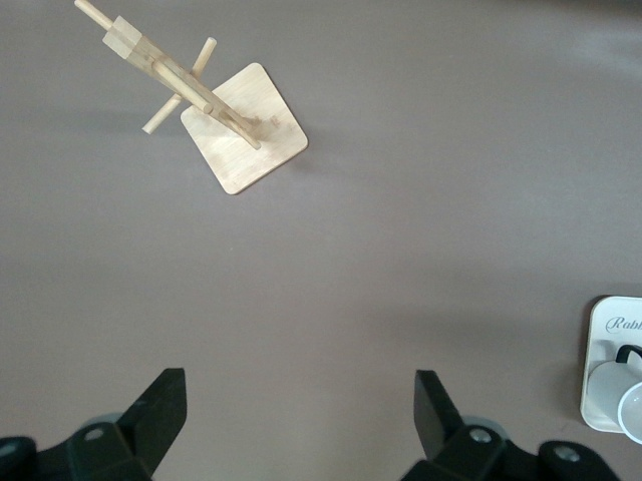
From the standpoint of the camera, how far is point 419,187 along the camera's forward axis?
62.6 cm

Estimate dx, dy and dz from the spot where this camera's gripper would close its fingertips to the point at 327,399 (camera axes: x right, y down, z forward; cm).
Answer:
(1.6, 20.3, 50.2)

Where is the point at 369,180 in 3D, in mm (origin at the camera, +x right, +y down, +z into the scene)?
(74, -104, 632)

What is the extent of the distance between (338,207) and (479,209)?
0.227 meters

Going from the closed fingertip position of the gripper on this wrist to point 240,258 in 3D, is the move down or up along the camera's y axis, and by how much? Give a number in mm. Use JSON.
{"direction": "up", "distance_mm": 40}

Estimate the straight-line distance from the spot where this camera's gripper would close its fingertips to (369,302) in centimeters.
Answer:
49.2

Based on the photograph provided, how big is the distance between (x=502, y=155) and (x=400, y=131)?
6.45 inches

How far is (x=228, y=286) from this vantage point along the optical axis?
2.185ft

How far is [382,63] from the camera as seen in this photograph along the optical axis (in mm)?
616

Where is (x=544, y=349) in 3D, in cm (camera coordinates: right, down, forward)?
(35.8, 17.0, 62.8)

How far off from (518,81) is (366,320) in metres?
0.448

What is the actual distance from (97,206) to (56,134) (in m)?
0.144

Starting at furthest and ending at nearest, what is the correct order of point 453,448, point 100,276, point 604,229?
1. point 100,276
2. point 604,229
3. point 453,448

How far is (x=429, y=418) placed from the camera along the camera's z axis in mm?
126

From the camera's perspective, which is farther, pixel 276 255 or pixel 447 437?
pixel 276 255

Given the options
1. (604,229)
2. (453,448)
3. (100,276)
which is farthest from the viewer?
(100,276)

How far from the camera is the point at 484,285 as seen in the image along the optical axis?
62.9 cm

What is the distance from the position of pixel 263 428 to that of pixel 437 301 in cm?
37.6

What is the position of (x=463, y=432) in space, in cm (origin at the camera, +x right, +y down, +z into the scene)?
(3.9, 5.2, 10.8)

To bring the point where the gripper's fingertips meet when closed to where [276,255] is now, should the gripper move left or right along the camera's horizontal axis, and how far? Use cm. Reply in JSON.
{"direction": "left", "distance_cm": 7.0}

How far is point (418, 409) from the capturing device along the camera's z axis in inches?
5.68

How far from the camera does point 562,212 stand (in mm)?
610

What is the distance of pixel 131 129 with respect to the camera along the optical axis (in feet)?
2.166

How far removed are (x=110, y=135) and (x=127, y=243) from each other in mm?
187

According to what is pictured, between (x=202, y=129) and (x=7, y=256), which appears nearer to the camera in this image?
(x=202, y=129)

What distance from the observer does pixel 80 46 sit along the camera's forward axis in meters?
0.657
